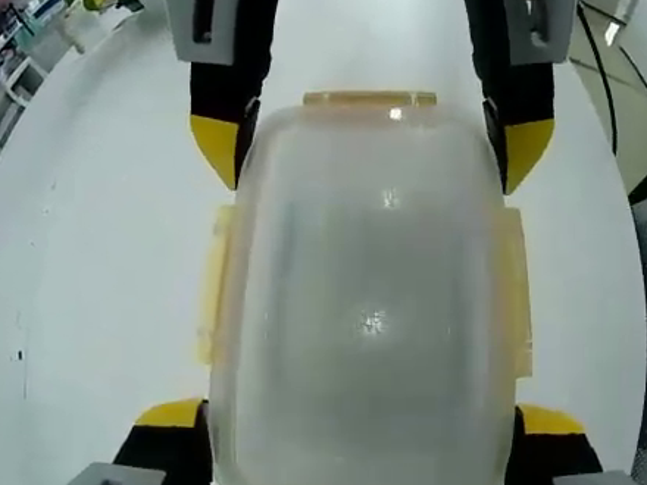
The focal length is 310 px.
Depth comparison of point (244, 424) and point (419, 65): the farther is point (419, 65).
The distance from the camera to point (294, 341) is 9.6 cm.
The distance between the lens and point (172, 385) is 17.1 cm.
